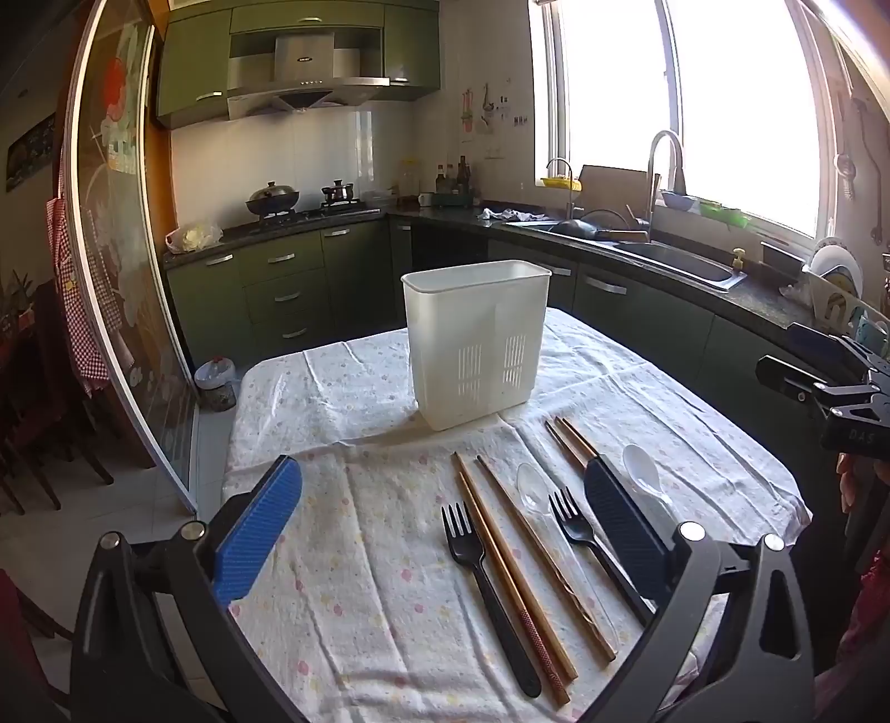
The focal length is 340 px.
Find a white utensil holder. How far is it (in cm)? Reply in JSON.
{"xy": [475, 345], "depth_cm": 32.7}
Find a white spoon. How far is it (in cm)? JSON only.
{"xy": [643, 472], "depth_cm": 29.1}
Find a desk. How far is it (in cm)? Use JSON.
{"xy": [345, 401], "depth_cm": 41.9}
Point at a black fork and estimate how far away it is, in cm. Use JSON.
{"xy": [485, 584], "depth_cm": 21.2}
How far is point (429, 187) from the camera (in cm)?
219.8
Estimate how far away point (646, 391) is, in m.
0.415
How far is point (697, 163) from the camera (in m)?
0.897
